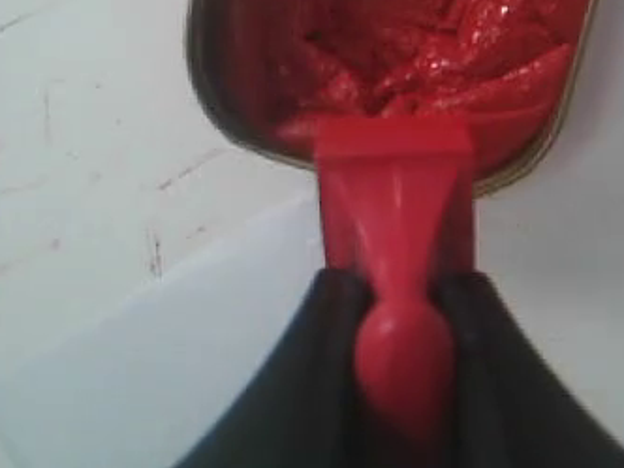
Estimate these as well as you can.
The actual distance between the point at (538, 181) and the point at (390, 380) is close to 12.2 centimeters.
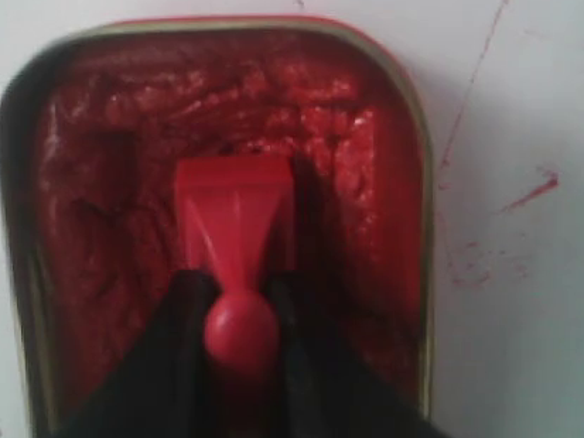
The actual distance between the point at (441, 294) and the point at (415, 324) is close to 1.4 centimeters.
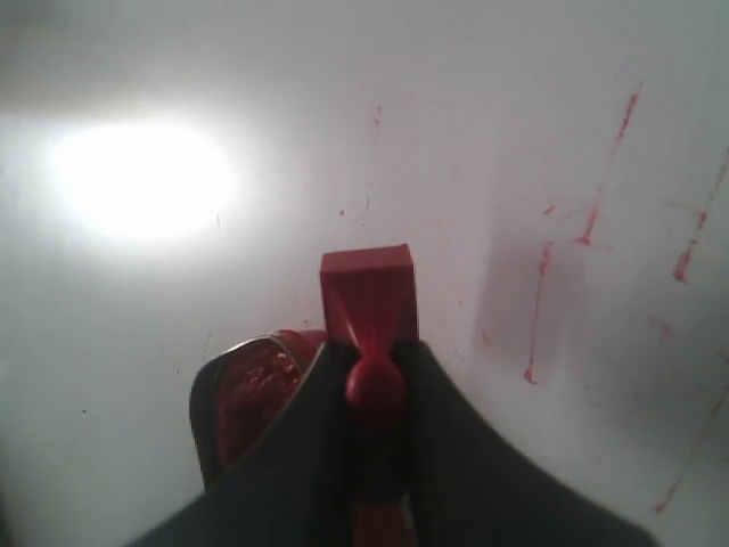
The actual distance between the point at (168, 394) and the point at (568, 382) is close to 21.1 centimeters.
